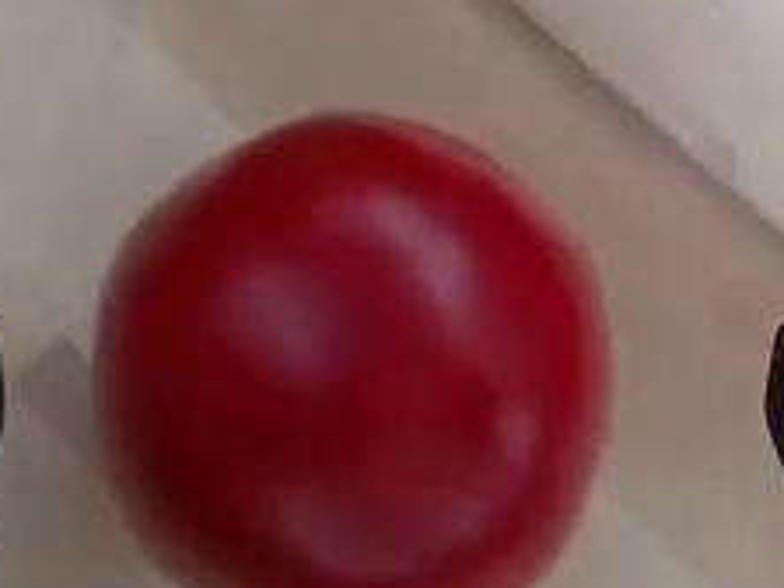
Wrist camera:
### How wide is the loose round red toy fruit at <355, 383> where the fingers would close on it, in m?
0.065

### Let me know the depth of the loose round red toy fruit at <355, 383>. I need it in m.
0.128

